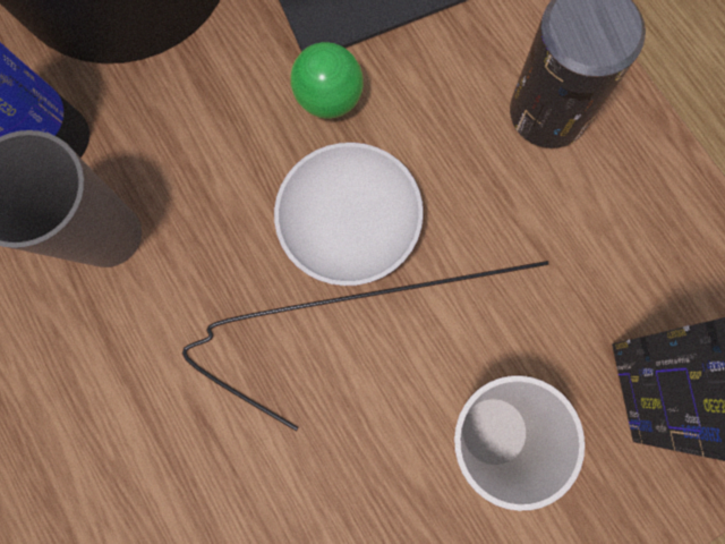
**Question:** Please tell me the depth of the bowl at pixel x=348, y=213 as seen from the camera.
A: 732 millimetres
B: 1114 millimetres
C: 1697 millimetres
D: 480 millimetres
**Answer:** D

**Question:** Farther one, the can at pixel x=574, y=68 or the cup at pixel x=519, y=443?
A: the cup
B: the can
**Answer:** A

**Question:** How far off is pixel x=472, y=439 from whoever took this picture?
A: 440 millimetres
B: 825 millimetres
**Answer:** A

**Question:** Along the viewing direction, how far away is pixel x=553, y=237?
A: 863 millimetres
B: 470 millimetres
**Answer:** B

